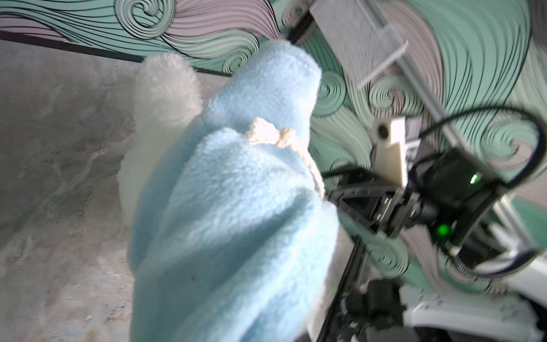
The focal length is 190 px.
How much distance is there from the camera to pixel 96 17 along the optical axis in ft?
1.240

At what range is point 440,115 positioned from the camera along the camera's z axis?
0.565 metres

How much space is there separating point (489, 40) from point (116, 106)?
0.872 m

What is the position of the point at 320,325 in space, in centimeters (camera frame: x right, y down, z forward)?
(11.0, 33.5, 44.7)

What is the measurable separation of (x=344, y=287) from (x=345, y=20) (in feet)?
2.433

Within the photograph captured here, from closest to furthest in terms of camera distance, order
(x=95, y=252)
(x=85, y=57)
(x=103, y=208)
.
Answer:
(x=95, y=252)
(x=103, y=208)
(x=85, y=57)

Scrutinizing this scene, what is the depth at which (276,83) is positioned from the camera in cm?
10.9

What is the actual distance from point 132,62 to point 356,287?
0.809m

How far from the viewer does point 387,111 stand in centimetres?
65.4

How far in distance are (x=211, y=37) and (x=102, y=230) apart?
1.770 feet

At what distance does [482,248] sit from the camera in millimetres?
272

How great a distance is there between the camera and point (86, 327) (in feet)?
0.716

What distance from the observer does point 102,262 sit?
0.253 meters

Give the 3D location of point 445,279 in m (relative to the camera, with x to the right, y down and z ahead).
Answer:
(0.586, 0.343, 0.666)

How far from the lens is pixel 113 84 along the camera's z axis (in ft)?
1.251

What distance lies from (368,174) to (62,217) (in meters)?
0.415

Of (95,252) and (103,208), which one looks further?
(103,208)

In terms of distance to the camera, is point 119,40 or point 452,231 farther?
point 119,40

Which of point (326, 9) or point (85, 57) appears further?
point (326, 9)

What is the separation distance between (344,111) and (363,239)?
1.566 feet

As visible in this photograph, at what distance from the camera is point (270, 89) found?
0.107 m

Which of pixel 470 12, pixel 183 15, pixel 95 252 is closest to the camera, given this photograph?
pixel 95 252

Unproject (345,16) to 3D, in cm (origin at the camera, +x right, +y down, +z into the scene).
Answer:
(21.7, -43.9, 60.7)
